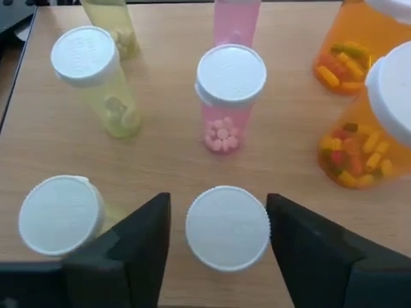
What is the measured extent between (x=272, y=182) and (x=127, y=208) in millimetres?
84

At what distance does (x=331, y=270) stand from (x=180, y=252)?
0.311 ft

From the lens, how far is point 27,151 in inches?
6.56

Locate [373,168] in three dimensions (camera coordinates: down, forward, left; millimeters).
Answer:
(7, 129, -77)

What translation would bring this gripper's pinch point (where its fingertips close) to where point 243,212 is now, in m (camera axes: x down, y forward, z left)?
(-0.001, -0.020, -0.007)

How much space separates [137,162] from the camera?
16.4 cm

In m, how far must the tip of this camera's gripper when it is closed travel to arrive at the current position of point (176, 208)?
0.051

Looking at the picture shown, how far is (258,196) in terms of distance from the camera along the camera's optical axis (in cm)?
15.7

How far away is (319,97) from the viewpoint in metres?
0.179

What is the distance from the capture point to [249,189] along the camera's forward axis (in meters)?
0.159

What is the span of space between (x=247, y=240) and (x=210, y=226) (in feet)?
0.040

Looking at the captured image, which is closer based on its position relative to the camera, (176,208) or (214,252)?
(214,252)

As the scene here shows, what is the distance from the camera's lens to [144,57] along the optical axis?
0.635 feet

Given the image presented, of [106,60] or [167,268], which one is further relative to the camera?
[167,268]

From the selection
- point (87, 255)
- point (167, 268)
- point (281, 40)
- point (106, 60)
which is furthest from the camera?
point (281, 40)

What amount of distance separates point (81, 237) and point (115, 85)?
7.1 centimetres

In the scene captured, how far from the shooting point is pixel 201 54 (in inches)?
7.61

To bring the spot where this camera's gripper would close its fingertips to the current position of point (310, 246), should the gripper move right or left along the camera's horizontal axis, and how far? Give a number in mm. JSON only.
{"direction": "right", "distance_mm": 22}

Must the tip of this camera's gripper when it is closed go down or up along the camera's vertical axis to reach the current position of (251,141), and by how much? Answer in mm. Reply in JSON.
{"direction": "up", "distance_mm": 28}

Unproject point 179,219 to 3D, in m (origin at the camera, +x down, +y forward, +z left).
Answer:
(0.036, 0.152, 0.015)

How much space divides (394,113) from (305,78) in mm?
92

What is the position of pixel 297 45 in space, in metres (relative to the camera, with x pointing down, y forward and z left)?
(-0.075, 0.193, -0.063)

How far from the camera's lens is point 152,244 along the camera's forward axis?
0.076 meters

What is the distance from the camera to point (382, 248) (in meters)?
0.066

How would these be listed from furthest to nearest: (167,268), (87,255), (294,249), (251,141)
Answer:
(251,141)
(167,268)
(294,249)
(87,255)

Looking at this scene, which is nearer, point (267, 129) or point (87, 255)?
point (87, 255)
